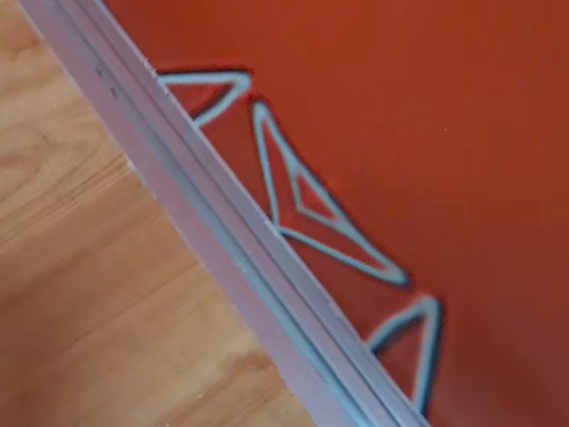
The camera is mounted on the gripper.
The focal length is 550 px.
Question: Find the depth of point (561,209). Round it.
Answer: About 24 centimetres

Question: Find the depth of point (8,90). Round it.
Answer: About 22 centimetres

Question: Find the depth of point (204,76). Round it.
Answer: About 30 centimetres

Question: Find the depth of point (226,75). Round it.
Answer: About 29 centimetres

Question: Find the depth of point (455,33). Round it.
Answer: About 23 centimetres

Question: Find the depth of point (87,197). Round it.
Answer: About 22 centimetres

